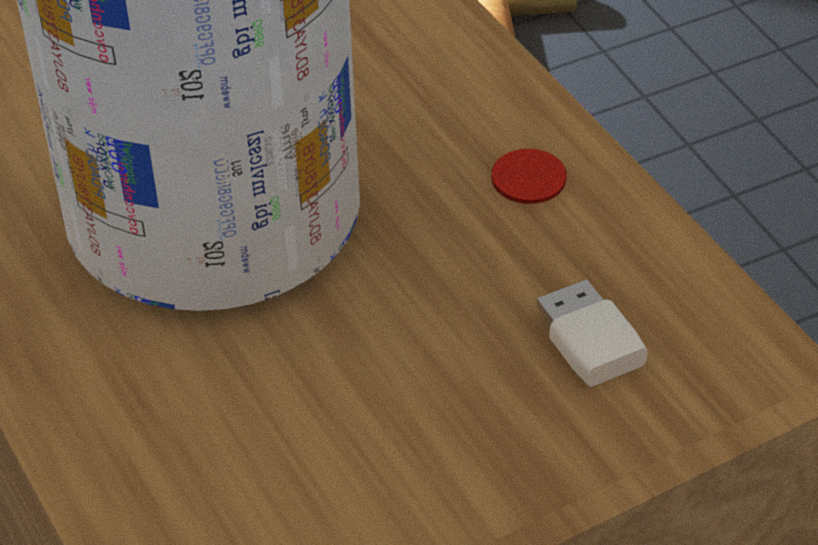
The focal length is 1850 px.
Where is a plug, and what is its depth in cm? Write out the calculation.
Location: (591, 333)
Edges: (561, 352), (619, 310)
Size in the image = √((619 - 561)² + (352 - 310)²) = 72 px
Real size ≈ 1.8 cm
Depth = focal length × real size / size in the image = 1850 × 1.8 / 72 = 46.2 cm
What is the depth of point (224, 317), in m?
0.456
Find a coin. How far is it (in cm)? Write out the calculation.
Location: (528, 176)
Edges: (492, 176), (566, 176)
Size in the image = 566 - 492 = 74 px
Real size ≈ 1.9 cm
Depth = focal length × real size / size in the image = 1850 × 1.9 / 74 = 47.5 cm
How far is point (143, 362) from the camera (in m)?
0.446
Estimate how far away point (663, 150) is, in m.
1.077
